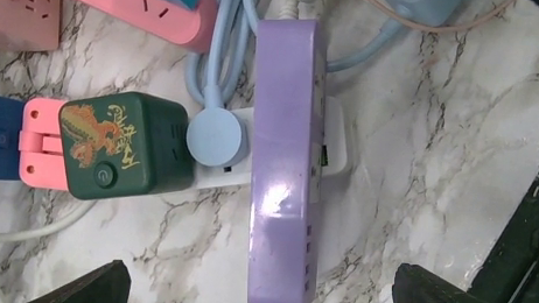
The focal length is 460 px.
Question: If you want to line up with the purple power strip located at <291, 49>, is it a left or a right move? Reply in plain English.
Answer: The purple power strip located at <291, 49> is positioned to the gripper's right.

Question: what's the forward distance to the purple power strip located at <291, 49> from the fingertips along the approach axis
No need to be exact. Reply in plain English.
Answer: In the pointing direction, the distance still to close between the jaws and the purple power strip located at <291, 49> is 137 mm.

